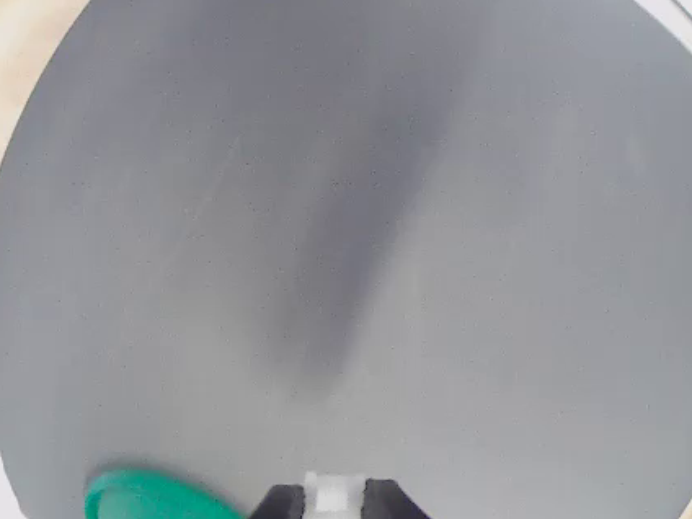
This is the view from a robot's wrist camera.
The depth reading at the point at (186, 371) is 12.4cm.
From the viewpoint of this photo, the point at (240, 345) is 12.4cm away.
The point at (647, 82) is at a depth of 12.6cm.
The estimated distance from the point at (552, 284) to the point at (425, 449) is 6.0cm.
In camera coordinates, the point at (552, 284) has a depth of 12.2cm.
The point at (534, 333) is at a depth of 12.1cm.
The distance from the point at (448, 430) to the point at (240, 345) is 6.3cm.
